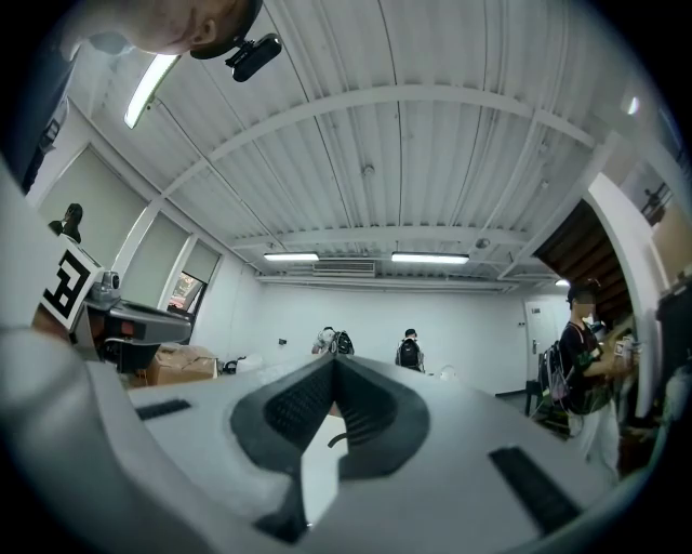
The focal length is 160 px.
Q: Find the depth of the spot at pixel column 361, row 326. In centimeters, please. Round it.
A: 328 centimeters
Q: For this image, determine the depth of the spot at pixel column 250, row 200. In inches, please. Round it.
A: 84 inches
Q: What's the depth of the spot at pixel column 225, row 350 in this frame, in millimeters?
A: 3154 millimeters
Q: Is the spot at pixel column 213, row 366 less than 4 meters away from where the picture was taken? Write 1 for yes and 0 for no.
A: 1
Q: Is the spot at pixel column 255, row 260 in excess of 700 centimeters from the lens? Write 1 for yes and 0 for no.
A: 0
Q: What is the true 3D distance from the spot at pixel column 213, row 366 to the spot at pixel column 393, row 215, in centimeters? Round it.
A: 324 centimeters
